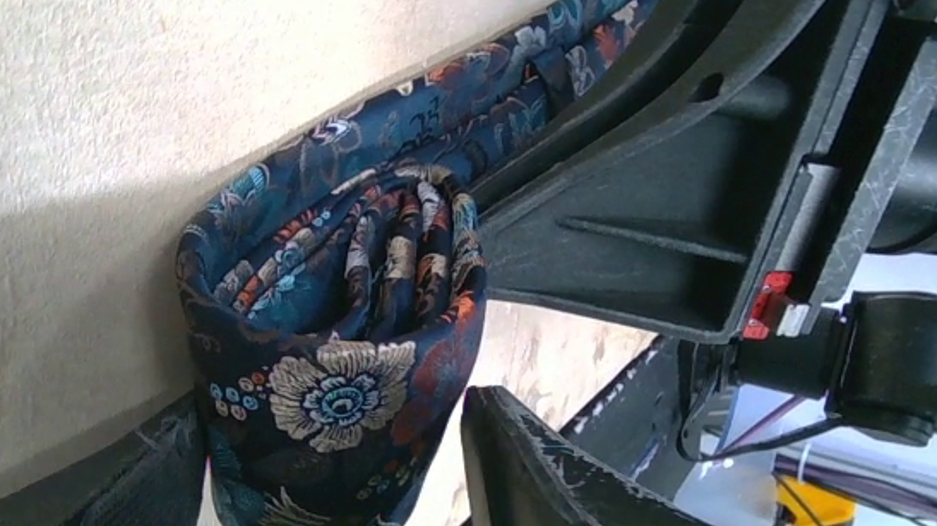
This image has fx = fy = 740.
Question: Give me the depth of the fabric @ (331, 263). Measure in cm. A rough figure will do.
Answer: That's 16 cm.

